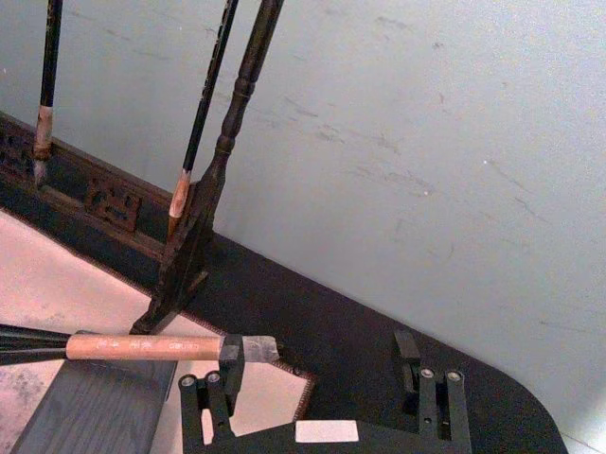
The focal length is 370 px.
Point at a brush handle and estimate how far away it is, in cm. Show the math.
Location: (82, 345)
Edges: (144, 336), (144, 360)
Size in pixels = 360 − 336 = 24 px
True size ≈ 1.3 cm
Distance = focal length × true size / size in pixels = 370 × 1.3 / 24 = 20.0 cm
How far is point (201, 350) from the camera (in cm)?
20.6
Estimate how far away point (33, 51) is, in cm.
46.5
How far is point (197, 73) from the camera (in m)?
0.418
